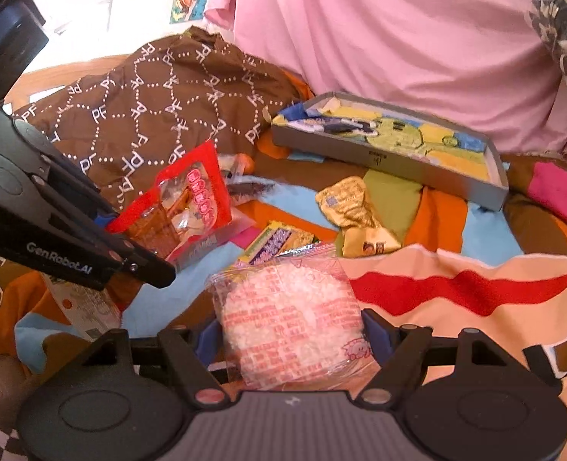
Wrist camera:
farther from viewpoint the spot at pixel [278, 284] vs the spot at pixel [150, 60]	spot at pixel [150, 60]
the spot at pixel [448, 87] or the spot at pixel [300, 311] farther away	spot at pixel [448, 87]
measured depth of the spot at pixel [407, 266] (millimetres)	263
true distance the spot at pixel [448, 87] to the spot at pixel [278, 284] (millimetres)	545
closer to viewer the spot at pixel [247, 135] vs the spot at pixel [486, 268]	spot at pixel [486, 268]
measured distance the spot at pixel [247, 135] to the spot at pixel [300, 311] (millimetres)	370
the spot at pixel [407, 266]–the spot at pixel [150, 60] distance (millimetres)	569
